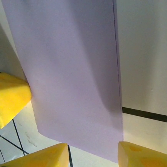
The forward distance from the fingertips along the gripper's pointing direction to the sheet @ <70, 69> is 0.034 metres.
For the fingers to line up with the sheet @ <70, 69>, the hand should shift 0.015 metres left.
